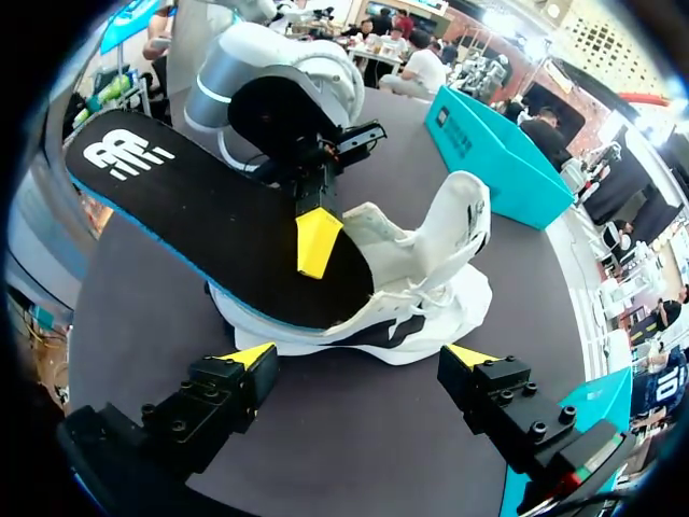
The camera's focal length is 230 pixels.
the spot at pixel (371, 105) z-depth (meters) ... 0.54
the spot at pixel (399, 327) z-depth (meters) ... 0.18
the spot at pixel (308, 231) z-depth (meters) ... 0.13
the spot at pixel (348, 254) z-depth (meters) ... 0.17
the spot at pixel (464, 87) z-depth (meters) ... 2.96
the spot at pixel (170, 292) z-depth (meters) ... 0.19
